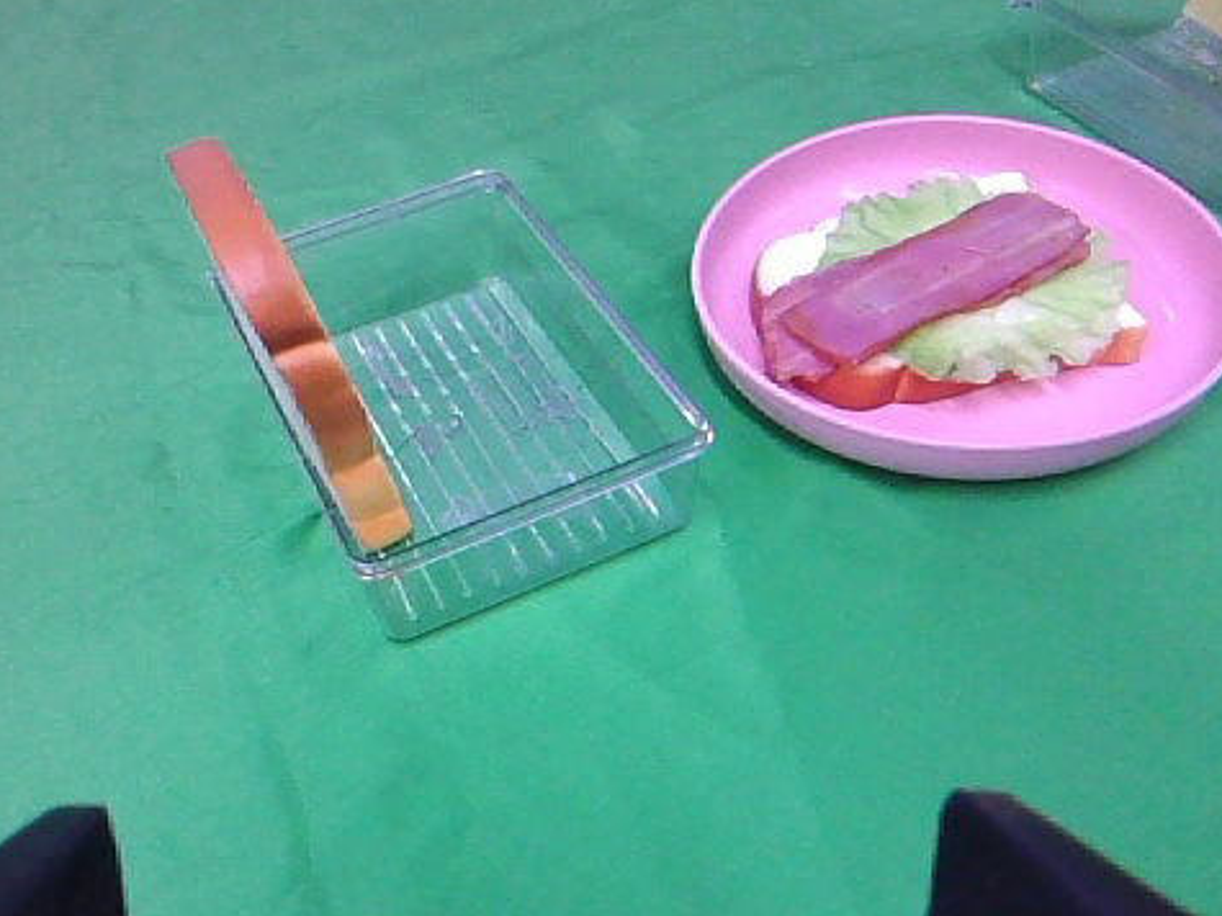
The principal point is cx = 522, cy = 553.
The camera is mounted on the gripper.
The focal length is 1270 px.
### Give the lettuce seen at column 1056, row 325's coordinates in the camera frame, in cm, with axes x right, y down, z forward.
(20.3, -8.7, 48.7)

### If the camera's axes are x right, y down, z forward, what are the coordinates of the bacon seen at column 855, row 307 relative to the camera, in cm?
(12.8, -9.4, 48.8)

